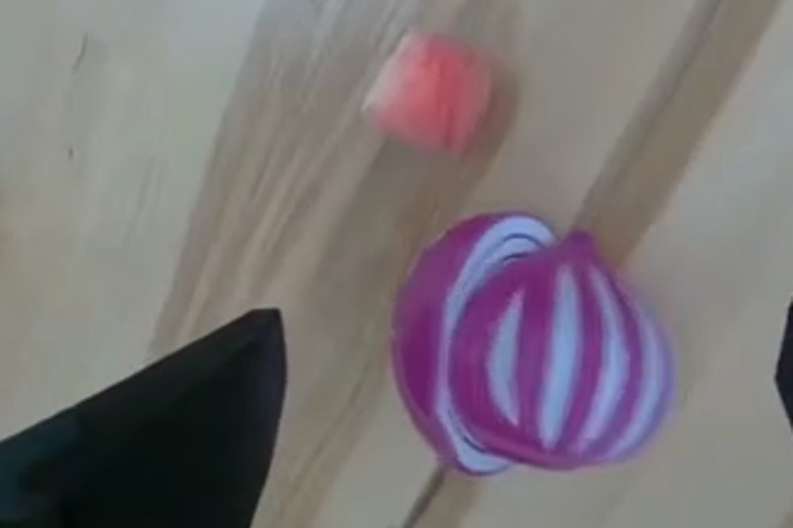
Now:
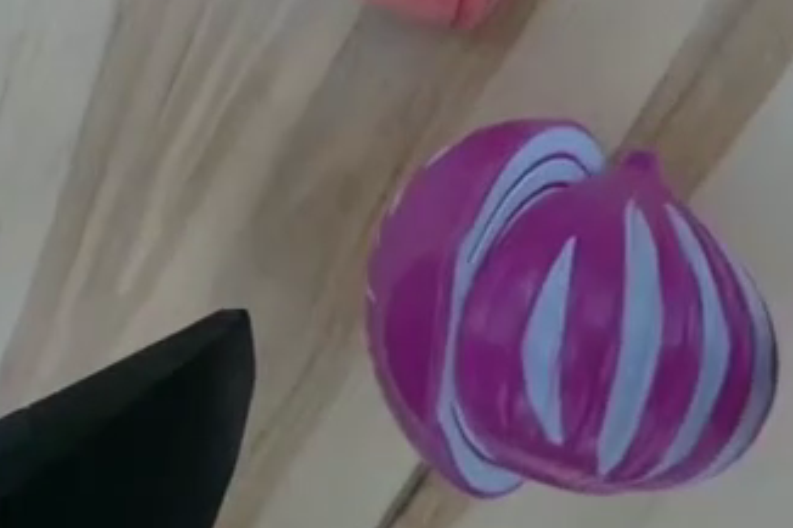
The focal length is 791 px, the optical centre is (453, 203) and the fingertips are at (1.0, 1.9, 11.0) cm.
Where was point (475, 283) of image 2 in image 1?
[458, 323]
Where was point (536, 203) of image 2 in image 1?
[502, 268]
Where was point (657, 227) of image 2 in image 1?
[580, 281]
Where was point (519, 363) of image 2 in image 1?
[488, 376]
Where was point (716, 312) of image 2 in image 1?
[617, 336]
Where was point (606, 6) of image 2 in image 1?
[554, 132]
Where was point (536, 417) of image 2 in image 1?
[501, 411]
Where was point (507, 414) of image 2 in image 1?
[483, 410]
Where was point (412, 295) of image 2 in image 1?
[417, 331]
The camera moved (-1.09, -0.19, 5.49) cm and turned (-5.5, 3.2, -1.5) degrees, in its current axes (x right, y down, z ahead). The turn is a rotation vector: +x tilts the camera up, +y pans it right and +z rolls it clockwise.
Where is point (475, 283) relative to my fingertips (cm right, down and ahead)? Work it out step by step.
Match in image 1: (458, 323)
Lens distortion: small
Without the rotation = (458, 323) rotated by (5.5, -3.2, 1.5) degrees = (412, 246)
Parallax in x = 412 − 475 = -63 px
Pixels from centre = 412 − 453 = -41 px
Depth = (focal length × move right − pixels from centre × move ahead) ÷ parallax = (791 × (-1.09) − (-41) × 5.49) ÷ (-63) = (-862.19 − (-225.09)) ÷ (-63) = -637.1 ÷ (-63) = 10.1 cm
Right of the camera = (x − centre x) × depth ÷ focal length = (475 − 453) × 10.1 ÷ 791 = 0.3 cm
Down from the camera = (y − centre y) × depth ÷ focal length = (283 − 203) × 10.1 ÷ 791 = 1.0 cm
From the fingertips = (right, down, depth) − fingertips = (0.3, 1.0, 10.1) − (1.0, 1.9, 11.0) = (-0.7, -0.9, -0.9) cm
Between the fingers? maybe
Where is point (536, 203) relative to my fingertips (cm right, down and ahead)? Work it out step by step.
Match in image 1: (502, 268)
Lens distortion: small
Without the rotation = (502, 268) rotated by (5.5, -3.2, 1.5) degrees = (457, 193)
Parallax in x = 457 − 536 = -79 px
Pixels from centre = 457 − 453 = 4 px
Depth = (focal length × move right − pixels from centre × move ahead) ÷ parallax = (791 × (-1.09) − 4 × 5.49) ÷ (-79) = (-862.19 − 21.96) ÷ (-79) = -884.15 ÷ (-79) = 11.2 cm
Right of the camera = (x − centre x) × depth ÷ focal length = (536 − 453) × 11.2 ÷ 791 = 1.2 cm
Down from the camera = (y − centre y) × depth ÷ focal length = (203 − 203) × 11.2 ÷ 791 = 0.0 cm
From the fingertips = (right, down, depth) − fingertips = (1.2, 0.0, 11.2) − (1.0, 1.9, 11.0) = (0.2, -1.9, 0.2) cm
Between the fingers? maybe
